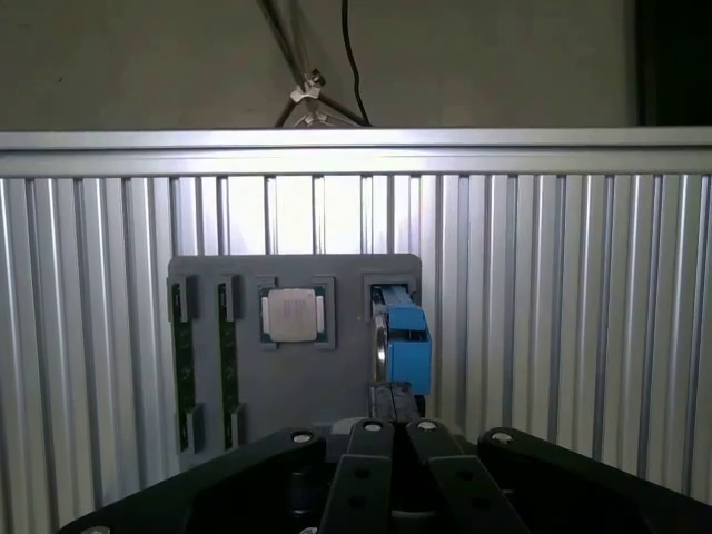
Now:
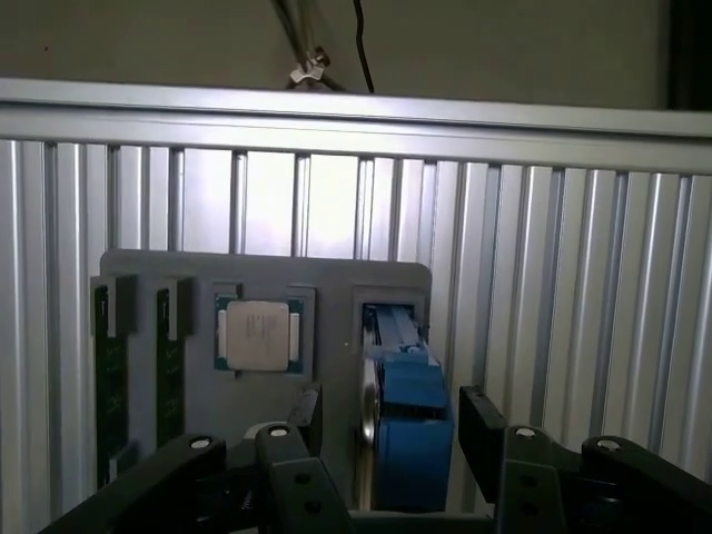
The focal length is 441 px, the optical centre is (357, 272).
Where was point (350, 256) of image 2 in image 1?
[358, 251]
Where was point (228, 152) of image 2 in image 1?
[261, 177]
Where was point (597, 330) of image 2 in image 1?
[551, 297]
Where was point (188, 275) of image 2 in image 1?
[235, 272]
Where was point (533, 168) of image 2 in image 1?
[493, 176]
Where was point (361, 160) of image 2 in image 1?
[362, 177]
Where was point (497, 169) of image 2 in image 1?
[466, 178]
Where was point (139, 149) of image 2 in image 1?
[193, 179]
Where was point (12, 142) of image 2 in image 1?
[97, 179]
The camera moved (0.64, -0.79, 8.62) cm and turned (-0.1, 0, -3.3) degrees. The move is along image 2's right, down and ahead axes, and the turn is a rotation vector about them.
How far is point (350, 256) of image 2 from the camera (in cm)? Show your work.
Match in image 1: (358, 251)
Lens distortion: small
With the camera's turn undone = (358, 251) rotated by (0.1, 0, 3.3) degrees = (359, 250)
Parallax in x = 359 - 350 = 9 px, too small to triangulate
Depth ~ 27.6 cm
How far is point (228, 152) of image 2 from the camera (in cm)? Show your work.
Match in image 1: (261, 177)
Lens distortion: small
With the camera's turn undone = (261, 177) rotated by (0.1, 0, 3.3) degrees = (267, 171)
Parallax in x = 267 - 228 = 39 px
Pixels from centre = 267 - 357 = -90 px
Depth = (focal length * move right - pixels from centre * move ahead) / parallax = (441 * 0.64 - (-90) * 8.62) / 39 = (282.24 - (-775.8)) / 39 = 1058.04 / 39 = 27.1 cm
